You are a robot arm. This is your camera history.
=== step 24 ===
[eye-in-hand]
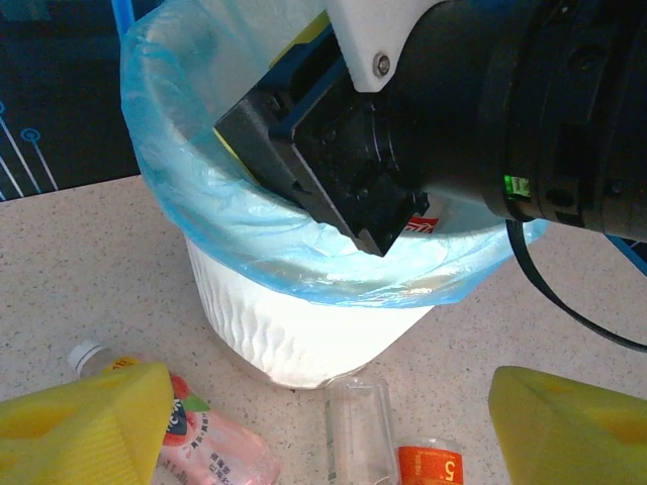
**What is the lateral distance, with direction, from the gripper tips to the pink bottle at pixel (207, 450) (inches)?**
left 3.8 in

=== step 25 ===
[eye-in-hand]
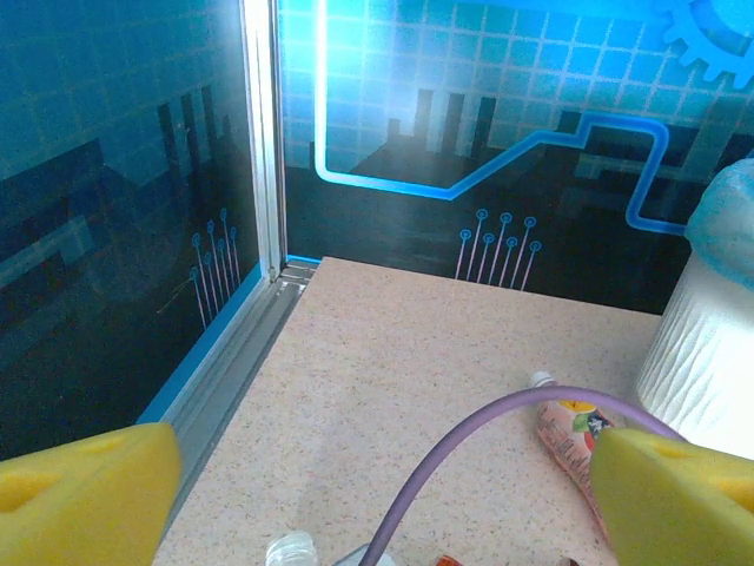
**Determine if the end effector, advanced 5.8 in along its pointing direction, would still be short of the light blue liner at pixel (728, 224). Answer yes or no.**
yes

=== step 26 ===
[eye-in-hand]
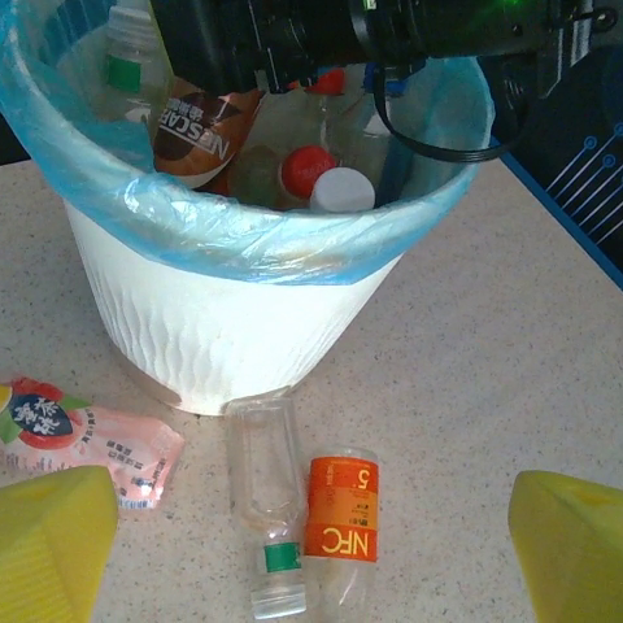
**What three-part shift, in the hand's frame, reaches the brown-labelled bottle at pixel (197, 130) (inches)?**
left 2.8 in, up 1.2 in, forward 10.1 in

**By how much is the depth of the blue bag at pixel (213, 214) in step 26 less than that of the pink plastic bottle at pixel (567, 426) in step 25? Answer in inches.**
10.4 in

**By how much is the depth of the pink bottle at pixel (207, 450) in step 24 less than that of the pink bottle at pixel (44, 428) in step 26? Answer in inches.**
2.1 in

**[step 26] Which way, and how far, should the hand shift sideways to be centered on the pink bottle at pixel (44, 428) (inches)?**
left 7.6 in

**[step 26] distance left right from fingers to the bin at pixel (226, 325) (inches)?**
left 2.0 in

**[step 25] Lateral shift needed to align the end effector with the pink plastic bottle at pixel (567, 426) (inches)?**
right 7.6 in

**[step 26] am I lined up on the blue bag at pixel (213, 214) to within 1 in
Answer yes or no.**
no

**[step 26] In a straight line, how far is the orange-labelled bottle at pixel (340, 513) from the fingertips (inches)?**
approximately 12.7 in

